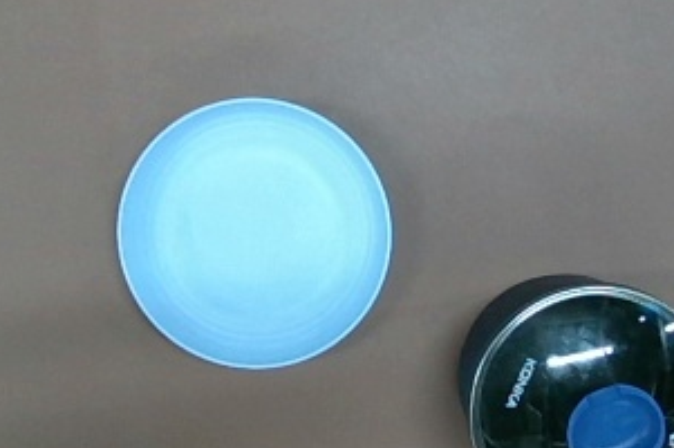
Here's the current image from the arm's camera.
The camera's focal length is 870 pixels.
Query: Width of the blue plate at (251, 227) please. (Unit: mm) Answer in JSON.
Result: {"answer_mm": 197}
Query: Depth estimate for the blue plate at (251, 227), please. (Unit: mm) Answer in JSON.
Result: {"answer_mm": 636}
